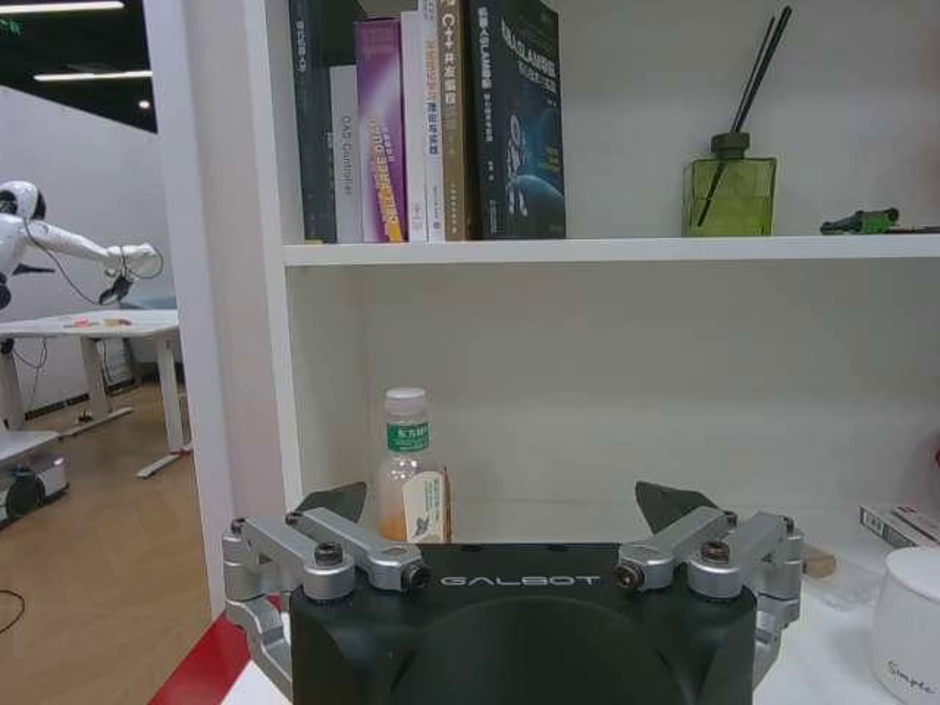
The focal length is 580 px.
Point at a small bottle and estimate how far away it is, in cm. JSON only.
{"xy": [729, 187], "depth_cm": 64.6}
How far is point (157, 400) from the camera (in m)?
4.287
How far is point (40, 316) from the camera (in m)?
3.918
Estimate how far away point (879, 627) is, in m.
0.443
